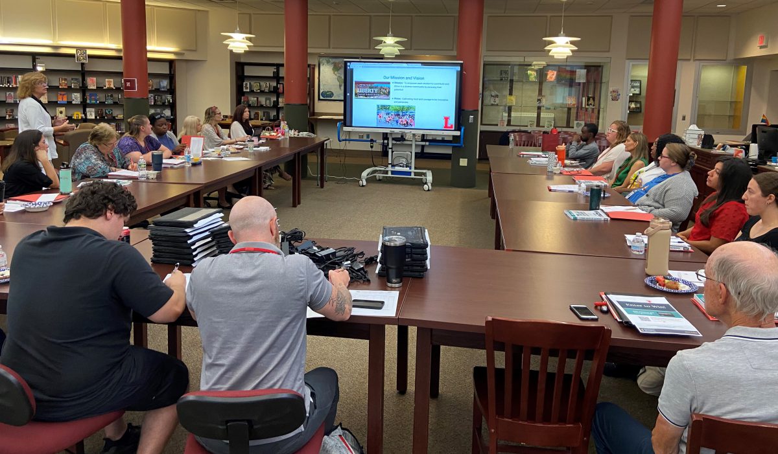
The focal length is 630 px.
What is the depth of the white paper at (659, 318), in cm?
217.6
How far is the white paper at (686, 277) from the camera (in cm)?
269.3
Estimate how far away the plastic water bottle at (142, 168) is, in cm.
519.5
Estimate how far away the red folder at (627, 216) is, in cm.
398.1
